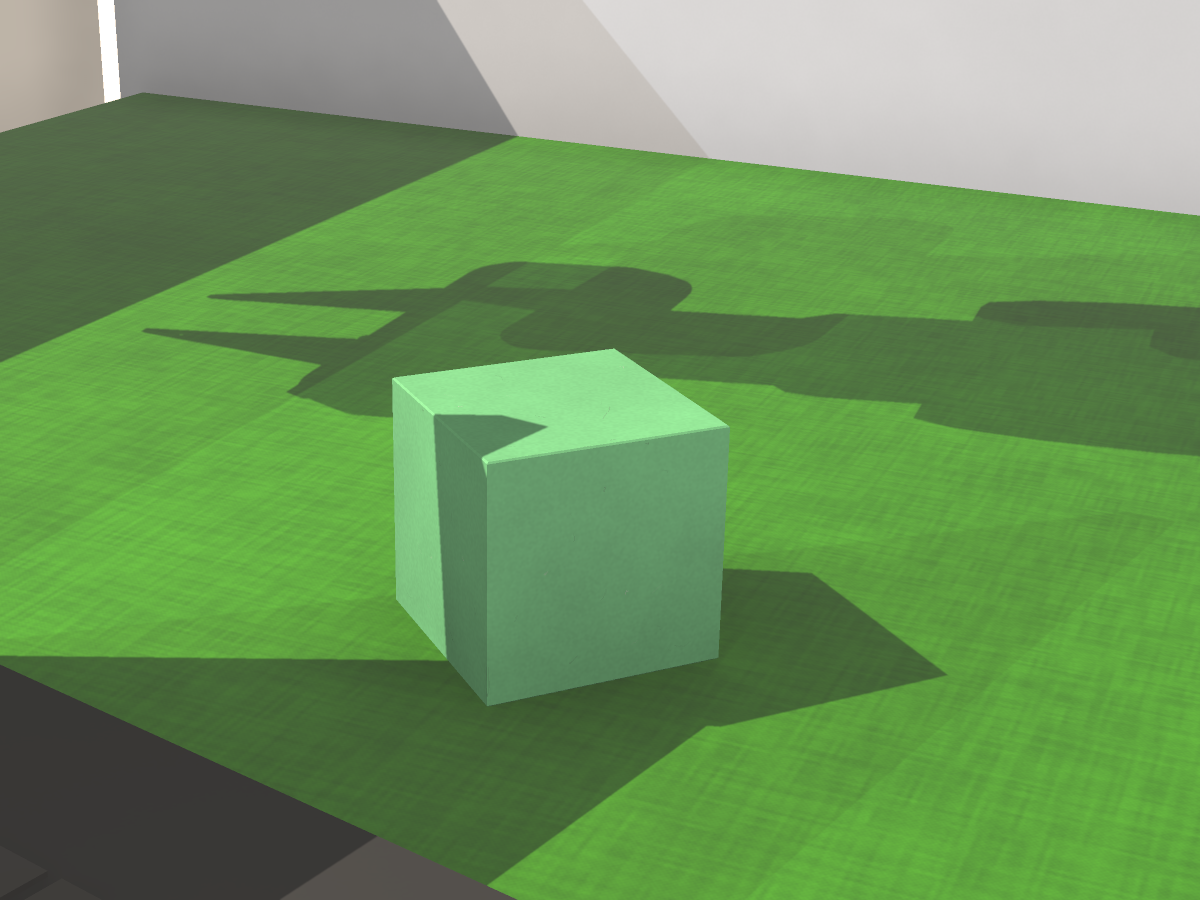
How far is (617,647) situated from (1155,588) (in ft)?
0.391

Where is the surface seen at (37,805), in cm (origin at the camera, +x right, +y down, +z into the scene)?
(-8.4, 5.3, 28.5)

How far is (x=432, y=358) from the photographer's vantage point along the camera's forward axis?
51.7 cm

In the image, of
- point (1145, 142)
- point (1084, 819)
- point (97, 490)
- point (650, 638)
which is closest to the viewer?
point (1084, 819)

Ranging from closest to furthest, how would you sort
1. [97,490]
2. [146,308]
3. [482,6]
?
[97,490] → [146,308] → [482,6]

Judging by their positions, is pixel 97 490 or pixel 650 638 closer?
pixel 650 638

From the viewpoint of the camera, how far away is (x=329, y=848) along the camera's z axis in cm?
27.6

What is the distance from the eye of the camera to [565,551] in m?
0.336

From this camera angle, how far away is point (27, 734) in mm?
304

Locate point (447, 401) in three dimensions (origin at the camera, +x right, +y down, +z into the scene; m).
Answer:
(-0.028, -0.009, 0.350)

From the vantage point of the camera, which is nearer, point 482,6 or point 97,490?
point 97,490

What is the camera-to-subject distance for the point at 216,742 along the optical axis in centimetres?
32.7

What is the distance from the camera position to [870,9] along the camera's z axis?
2.307 feet

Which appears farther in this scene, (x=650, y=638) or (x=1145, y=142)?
(x=1145, y=142)

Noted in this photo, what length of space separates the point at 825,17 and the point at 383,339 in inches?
10.40

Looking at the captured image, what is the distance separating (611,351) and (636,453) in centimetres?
4.8

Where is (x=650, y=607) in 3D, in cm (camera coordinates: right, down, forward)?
(0.9, 2.9, 34.8)

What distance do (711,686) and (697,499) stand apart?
3.5 centimetres

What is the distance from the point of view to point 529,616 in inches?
13.27

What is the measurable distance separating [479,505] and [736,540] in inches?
3.76

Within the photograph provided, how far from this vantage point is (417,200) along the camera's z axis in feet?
2.217

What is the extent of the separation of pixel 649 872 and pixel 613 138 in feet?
1.653

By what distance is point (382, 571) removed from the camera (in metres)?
0.391
